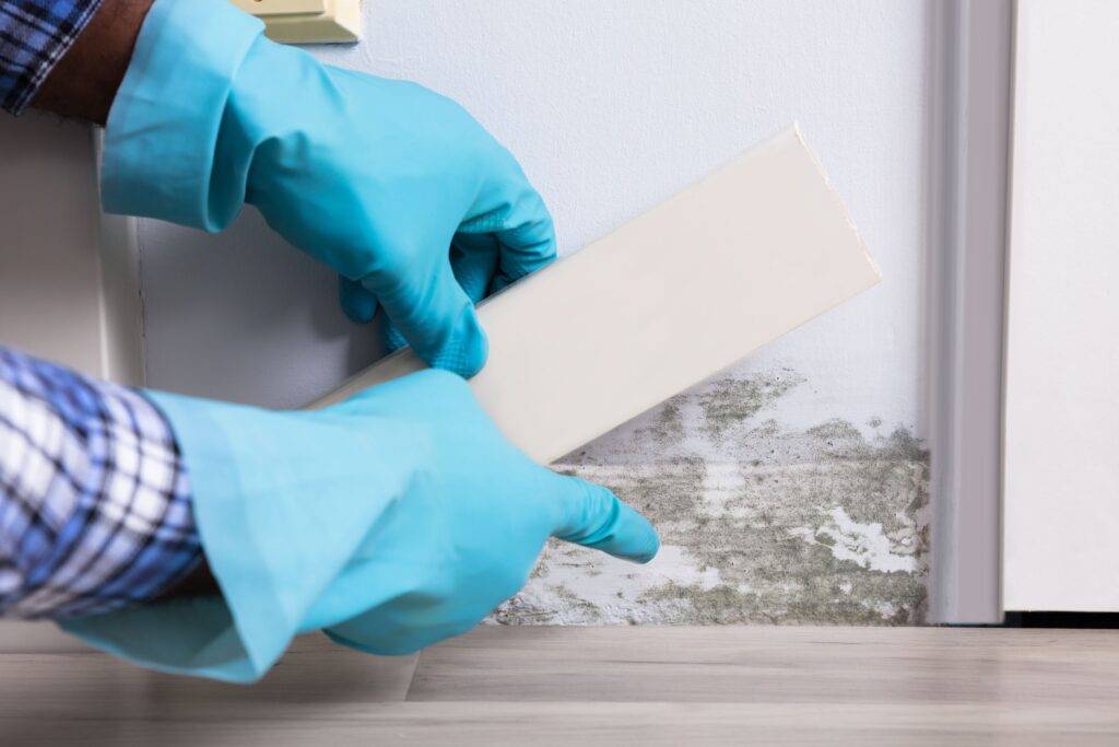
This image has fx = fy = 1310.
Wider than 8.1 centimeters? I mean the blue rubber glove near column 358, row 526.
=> yes
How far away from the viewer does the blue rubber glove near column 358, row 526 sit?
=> Depth: 21.0 inches.
